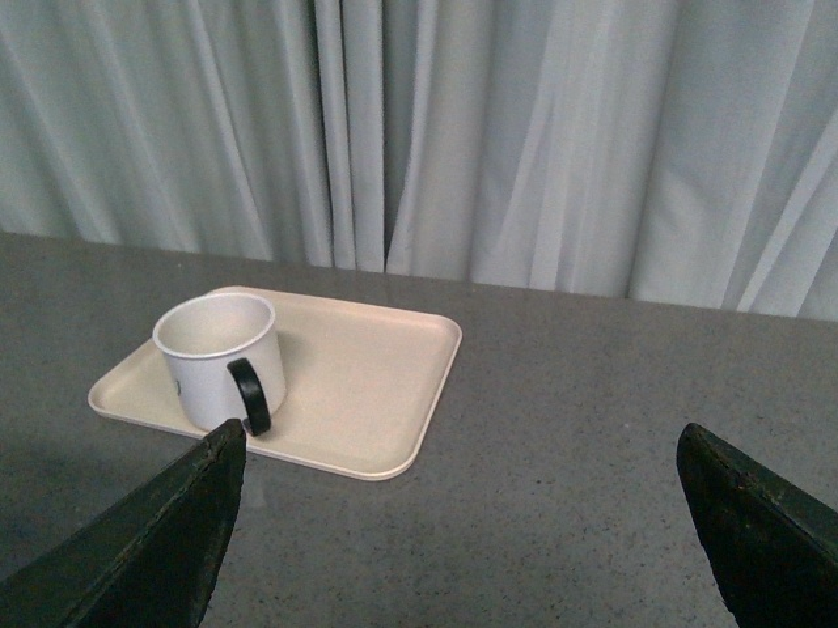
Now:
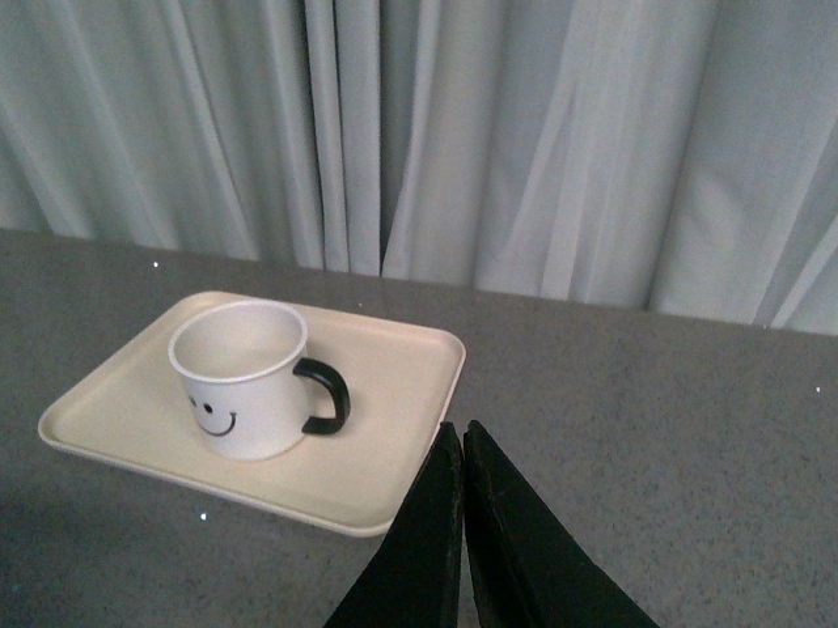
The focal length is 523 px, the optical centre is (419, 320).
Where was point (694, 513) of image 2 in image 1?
[660, 461]
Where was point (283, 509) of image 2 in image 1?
[305, 460]
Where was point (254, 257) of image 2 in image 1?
[269, 257]
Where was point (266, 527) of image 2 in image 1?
[291, 475]
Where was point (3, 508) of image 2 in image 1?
[64, 463]
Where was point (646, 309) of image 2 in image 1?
[625, 297]
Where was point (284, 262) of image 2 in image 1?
[296, 261]
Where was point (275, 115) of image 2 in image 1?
[290, 128]
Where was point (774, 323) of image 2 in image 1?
[740, 307]
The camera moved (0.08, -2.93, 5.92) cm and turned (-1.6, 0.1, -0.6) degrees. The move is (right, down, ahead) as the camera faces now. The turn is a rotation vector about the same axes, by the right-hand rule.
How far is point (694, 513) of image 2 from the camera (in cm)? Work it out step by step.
In image 1: (660, 461)
Lens distortion: small
Without the rotation = (660, 461) rotated by (1.6, -0.1, 0.6) degrees = (656, 448)
Parallax in y = 448 - 513 = -65 px
Pixels from centre = 448 - 320 = 128 px
Depth = (focal length * move down - pixels from centre * move ahead) / parallax = (523 * (-2.93) - 128 * 5.92) / (-65) = (-1532.39 - 757.76) / (-65) = -2290.15 / (-65) = 35.2 cm
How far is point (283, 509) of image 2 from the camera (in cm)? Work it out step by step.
In image 1: (305, 460)
Lens distortion: small
Without the rotation = (305, 460) rotated by (1.6, -0.1, 0.6) degrees = (303, 443)
Parallax in y = 443 - 509 = -66 px
Pixels from centre = 443 - 320 = 123 px
Depth = (focal length * move down - pixels from centre * move ahead) / parallax = (523 * (-2.93) - 123 * 5.92) / (-66) = (-1532.39 - 728.16) / (-66) = -2260.55 / (-66) = 34.3 cm
